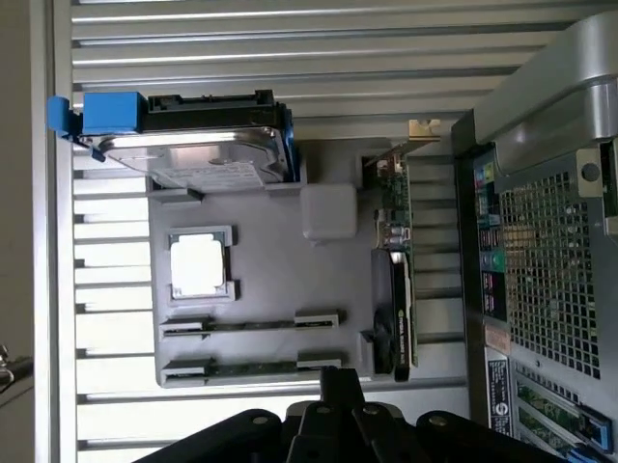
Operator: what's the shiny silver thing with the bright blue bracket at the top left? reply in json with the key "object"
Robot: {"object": "hard drive"}
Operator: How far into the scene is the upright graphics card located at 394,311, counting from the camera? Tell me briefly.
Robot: 25.7 centimetres from the camera.
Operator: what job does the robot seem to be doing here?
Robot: it seems to be assembling or taking apart a desktop computer, with the parts laid out in a grey holder.
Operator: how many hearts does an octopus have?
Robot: three hearts
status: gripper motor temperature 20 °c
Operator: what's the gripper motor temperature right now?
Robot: the gripper motor is at 20 °c.
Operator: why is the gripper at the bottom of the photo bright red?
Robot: it's not red, it's black
